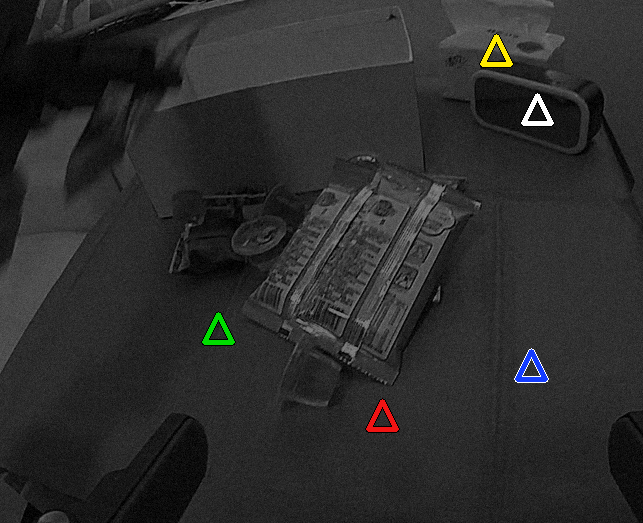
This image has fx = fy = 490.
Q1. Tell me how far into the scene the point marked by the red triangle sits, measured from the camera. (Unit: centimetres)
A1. 28.7 cm

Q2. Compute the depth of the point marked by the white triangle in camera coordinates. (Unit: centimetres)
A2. 43.1 cm

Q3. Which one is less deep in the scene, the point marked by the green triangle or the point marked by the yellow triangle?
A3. the point marked by the green triangle

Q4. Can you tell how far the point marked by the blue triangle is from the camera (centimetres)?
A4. 28.3 cm

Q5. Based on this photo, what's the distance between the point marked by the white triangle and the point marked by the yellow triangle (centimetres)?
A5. 10.1 cm

